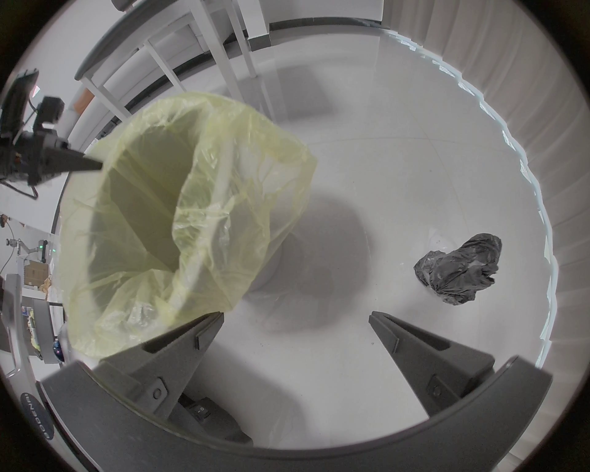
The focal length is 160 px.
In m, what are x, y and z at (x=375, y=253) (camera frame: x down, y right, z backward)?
(0.032, 0.154, -0.285)

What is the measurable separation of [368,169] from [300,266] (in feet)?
0.857

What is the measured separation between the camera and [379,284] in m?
0.271

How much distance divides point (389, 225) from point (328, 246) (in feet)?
0.440

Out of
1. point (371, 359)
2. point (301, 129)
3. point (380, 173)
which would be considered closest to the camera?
point (371, 359)

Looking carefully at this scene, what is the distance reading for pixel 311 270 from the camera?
0.295 meters

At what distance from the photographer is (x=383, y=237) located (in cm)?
28.9

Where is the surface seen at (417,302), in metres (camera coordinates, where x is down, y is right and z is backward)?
(0.128, 0.240, -0.250)

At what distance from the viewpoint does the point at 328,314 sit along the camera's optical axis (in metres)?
0.272

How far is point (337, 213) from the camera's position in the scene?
31.3 cm

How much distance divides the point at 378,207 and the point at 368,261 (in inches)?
4.52

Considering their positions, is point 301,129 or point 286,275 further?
point 301,129

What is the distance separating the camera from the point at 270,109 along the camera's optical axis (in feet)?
1.380

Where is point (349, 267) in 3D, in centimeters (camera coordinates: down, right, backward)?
(5.8, 10.1, -28.6)

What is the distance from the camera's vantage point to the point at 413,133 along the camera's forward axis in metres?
0.335

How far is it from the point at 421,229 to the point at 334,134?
30.6cm

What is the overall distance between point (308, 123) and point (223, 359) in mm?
615

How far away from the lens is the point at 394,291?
0.863 ft

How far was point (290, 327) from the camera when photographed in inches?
10.85

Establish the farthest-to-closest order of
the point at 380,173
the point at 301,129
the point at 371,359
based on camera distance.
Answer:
the point at 301,129, the point at 380,173, the point at 371,359

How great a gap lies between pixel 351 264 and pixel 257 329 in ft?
0.723

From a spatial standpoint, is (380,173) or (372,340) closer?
(372,340)

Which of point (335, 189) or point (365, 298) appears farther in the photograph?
point (335, 189)
